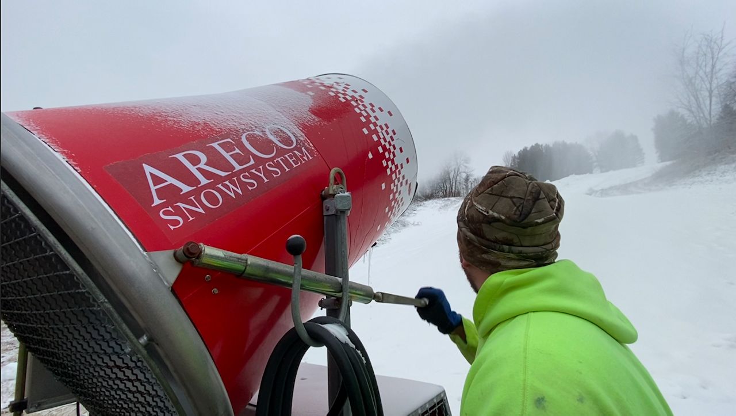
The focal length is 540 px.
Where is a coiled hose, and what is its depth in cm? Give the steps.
Position in the image: (344, 359)
Edge pixels: (264, 373), (372, 368)
Span in pixels = √((372 - 264)² + (373 - 368)²) = 108 px
Actual span ≈ 29.6 cm
Distance from the camera = focal length × actual span / span in pixels = 540 × 29.6 / 108 = 148.0 cm
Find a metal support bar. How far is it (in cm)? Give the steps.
Position in the image: (338, 260)
Edge pixels: (336, 168), (342, 413)
Span in pixels = √((342 - 336)² + (413 - 168)²) = 245 px
Actual span ≈ 82.2 cm
Distance from the camera = focal length × actual span / span in pixels = 540 × 82.2 / 245 = 181.2 cm
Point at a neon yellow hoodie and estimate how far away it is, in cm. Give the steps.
Position in the image: (552, 348)
Edge pixels: (464, 320), (669, 408)
Span in pixels = √((669 - 464)² + (408 - 320)²) = 223 px
Actual span ≈ 54.9 cm
Distance from the camera = focal length × actual span / span in pixels = 540 × 54.9 / 223 = 132.9 cm
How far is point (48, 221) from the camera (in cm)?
122.8
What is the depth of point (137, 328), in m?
1.271
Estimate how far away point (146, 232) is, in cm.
132.8
